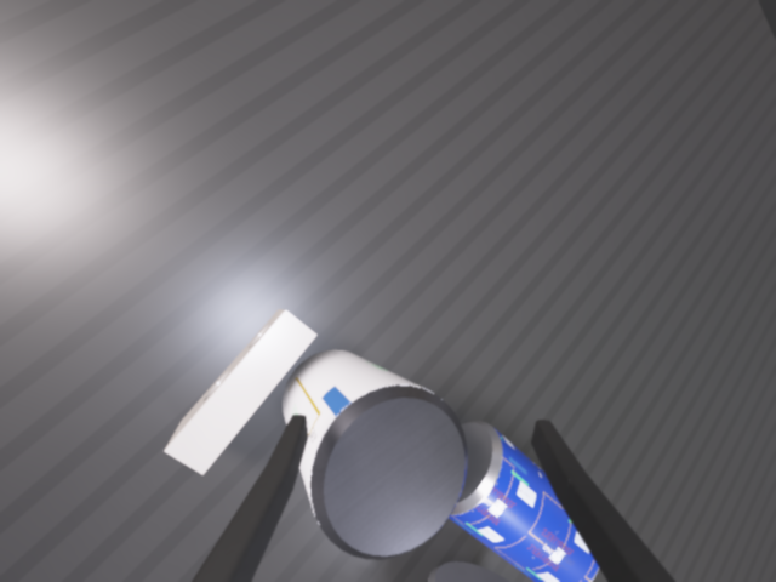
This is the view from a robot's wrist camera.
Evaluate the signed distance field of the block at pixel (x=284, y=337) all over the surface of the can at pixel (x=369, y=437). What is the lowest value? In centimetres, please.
1 cm.

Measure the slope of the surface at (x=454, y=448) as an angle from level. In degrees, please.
0 deg.

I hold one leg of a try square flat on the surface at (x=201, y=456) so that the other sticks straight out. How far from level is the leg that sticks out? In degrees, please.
90 deg.

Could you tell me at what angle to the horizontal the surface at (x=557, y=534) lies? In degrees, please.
4 deg.

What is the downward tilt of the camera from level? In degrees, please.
69 deg.

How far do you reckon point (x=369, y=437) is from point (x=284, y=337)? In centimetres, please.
8 cm.

